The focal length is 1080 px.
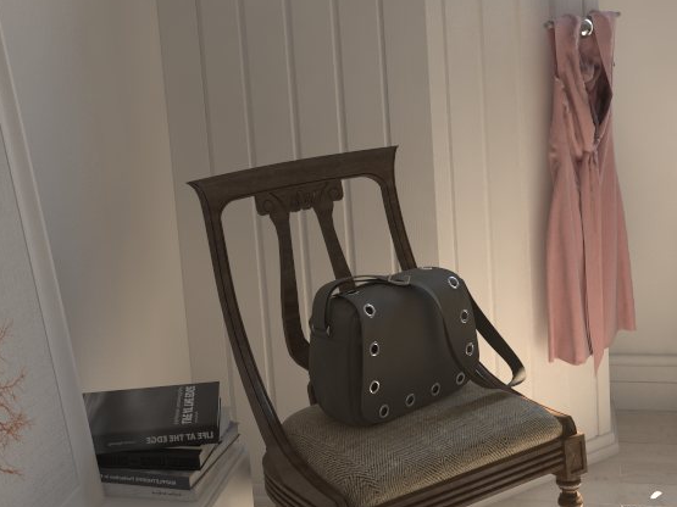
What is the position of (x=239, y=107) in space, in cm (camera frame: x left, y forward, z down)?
(22, 241, -33)

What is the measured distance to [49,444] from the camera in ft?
5.30

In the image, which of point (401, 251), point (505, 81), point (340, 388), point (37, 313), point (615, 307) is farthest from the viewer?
point (615, 307)

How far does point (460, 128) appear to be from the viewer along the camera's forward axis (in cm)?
238

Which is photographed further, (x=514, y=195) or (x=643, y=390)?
(x=643, y=390)

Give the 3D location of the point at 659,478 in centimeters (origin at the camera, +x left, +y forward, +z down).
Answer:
(-77, 268, 53)

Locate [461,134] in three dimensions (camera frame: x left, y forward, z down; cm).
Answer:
(-27, 238, -26)

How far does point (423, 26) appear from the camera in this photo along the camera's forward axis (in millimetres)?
2280

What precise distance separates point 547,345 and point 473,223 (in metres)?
0.40

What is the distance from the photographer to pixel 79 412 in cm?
170

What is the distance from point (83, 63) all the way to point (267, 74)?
488 millimetres

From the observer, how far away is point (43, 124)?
1867mm

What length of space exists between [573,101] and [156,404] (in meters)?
1.20

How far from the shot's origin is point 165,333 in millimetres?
2444

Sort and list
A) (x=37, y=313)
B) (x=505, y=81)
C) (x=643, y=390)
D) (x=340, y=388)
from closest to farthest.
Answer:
(x=37, y=313) < (x=340, y=388) < (x=505, y=81) < (x=643, y=390)

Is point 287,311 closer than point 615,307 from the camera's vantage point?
Yes

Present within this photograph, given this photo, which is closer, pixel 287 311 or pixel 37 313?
pixel 37 313

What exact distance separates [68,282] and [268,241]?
2.01 ft

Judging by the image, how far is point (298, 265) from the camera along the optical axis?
2.48 meters

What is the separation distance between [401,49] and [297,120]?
0.29 meters

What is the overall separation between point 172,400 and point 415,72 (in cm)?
90

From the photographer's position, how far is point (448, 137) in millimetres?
2372

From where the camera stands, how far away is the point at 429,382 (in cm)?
193
